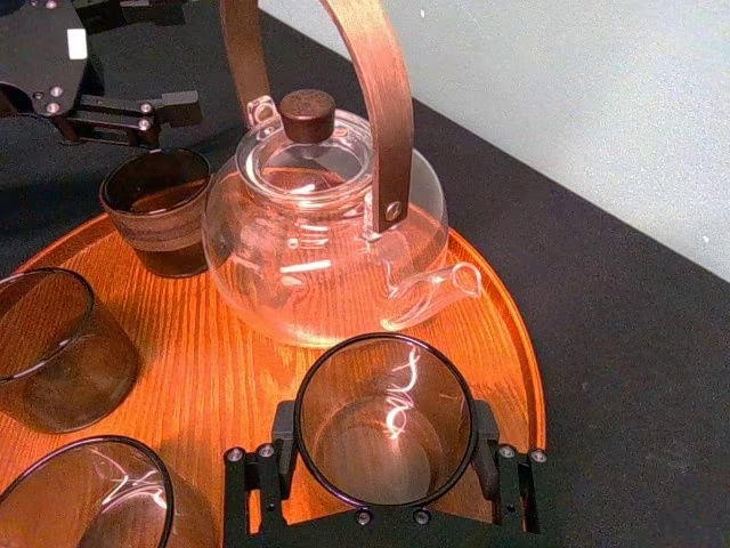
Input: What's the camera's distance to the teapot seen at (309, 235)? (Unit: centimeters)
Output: Estimated at 21.7 cm.
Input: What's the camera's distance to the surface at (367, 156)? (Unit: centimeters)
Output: Estimated at 22.5 cm.
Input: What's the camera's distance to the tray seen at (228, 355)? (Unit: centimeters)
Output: Estimated at 26.5 cm.
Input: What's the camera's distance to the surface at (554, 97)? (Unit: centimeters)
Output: Estimated at 33.8 cm.
